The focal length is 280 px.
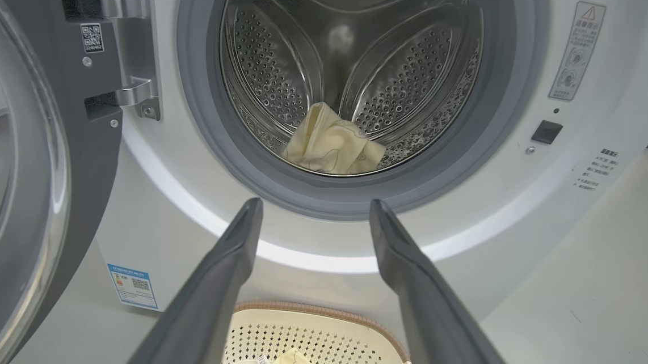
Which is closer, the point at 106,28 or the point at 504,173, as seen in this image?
the point at 106,28

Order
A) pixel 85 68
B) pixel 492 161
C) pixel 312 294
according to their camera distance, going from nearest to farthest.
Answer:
pixel 85 68 < pixel 492 161 < pixel 312 294

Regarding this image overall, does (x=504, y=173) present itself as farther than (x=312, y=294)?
No

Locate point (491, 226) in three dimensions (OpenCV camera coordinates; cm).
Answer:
(19.7, 5.2, 33.3)

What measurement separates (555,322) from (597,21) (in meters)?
0.758

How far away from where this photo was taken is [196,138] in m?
0.280

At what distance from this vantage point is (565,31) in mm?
216

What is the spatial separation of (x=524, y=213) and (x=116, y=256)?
516mm

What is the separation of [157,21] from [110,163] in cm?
13.2

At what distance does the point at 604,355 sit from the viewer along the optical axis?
64.3cm

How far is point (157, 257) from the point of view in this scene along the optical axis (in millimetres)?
370

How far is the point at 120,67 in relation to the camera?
0.733 feet

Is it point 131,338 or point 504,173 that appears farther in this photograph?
point 131,338

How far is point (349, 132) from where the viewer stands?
402 mm

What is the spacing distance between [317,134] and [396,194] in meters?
0.135

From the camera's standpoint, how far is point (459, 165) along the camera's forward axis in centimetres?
29.9

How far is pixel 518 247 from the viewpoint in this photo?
0.347 meters

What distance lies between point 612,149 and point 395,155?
0.220m

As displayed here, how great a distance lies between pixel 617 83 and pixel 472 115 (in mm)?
116

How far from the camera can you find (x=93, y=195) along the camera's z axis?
234 mm

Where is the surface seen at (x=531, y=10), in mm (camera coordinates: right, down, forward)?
(159, -131, 204)

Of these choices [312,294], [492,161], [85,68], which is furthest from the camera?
[312,294]

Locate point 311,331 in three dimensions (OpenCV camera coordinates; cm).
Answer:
(-1.9, 24.2, 46.1)
